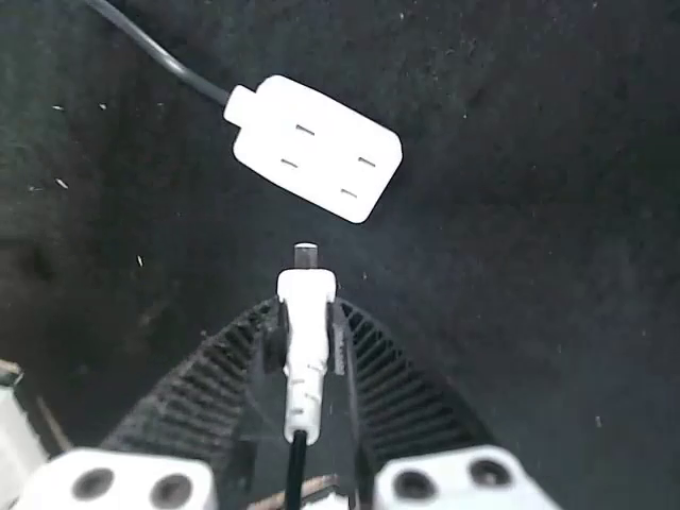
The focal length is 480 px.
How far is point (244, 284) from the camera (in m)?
0.20
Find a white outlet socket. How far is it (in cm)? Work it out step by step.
Pixel: (316, 164)
Opposite edges: (227, 100), (385, 185)
Size in the image = √((385 − 227)² + (185 − 100)²) = 179 px
Real size ≈ 5.7 cm
Depth = focal length × real size / size in the image = 480 × 5.7 / 179 = 15.3 cm
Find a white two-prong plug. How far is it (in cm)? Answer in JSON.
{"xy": [303, 350], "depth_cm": 11.5}
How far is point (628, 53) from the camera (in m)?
0.15
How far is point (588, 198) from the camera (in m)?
0.17
